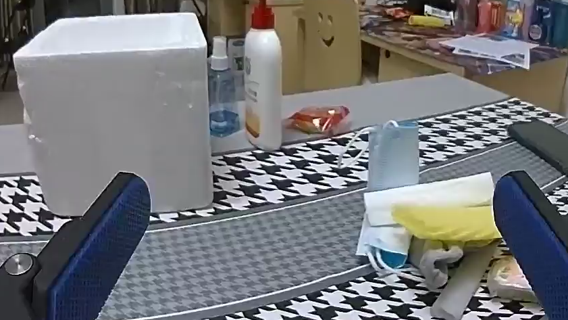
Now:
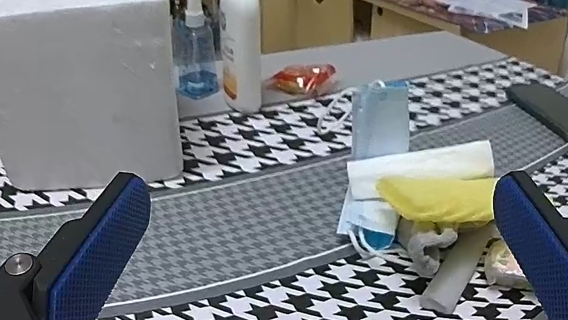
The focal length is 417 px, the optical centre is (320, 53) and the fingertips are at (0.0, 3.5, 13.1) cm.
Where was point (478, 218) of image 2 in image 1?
[481, 237]
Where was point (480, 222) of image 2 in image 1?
[483, 242]
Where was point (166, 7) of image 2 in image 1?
[204, 54]
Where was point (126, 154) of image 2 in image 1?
[160, 185]
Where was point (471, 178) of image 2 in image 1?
[475, 206]
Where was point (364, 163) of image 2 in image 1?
[379, 194]
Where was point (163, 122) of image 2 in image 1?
[197, 158]
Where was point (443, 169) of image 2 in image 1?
[449, 198]
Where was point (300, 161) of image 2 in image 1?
[319, 193]
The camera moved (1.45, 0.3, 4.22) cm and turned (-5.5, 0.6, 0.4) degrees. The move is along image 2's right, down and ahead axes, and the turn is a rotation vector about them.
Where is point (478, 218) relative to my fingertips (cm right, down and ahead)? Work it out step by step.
Same point in image 1: (481, 237)
Lens distortion: too large to triangulate
Depth ≈ 22.5 cm
Right of the camera ≈ 9.6 cm
Down from the camera ≈ 10.0 cm
From the fingertips = (right, down, depth) - fingertips = (9.6, 10.0, 22.5) - (0.0, 3.5, 13.1) = (9.6, 6.5, 9.4) cm
Would the fingertips close on that exact spot? no
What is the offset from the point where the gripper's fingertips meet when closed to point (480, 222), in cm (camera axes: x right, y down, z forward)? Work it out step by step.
Same point in image 1: (483, 242)
Lens distortion: too large to triangulate
Depth ≈ 23.4 cm
Right of the camera ≈ 10.1 cm
Down from the camera ≈ 10.7 cm
From the fingertips = (right, down, depth) - fingertips = (10.1, 10.7, 23.4) - (0.0, 3.5, 13.1) = (10.1, 7.2, 10.3) cm
Would the fingertips close on that exact spot? no
